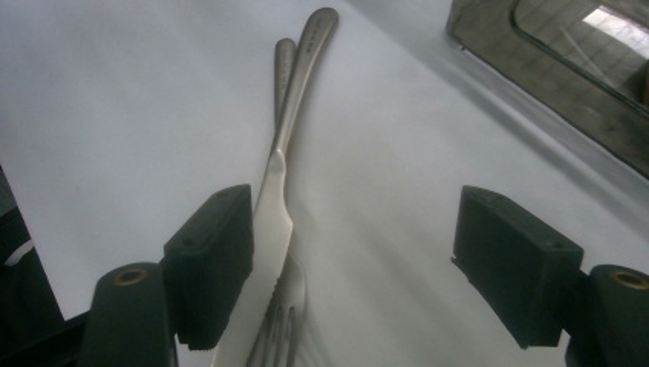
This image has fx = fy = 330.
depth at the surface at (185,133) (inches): 7.8
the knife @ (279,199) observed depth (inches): 6.4
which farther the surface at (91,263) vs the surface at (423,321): surface at (91,263)
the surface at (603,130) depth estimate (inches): 6.0
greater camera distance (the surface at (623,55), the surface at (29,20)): surface at (29,20)
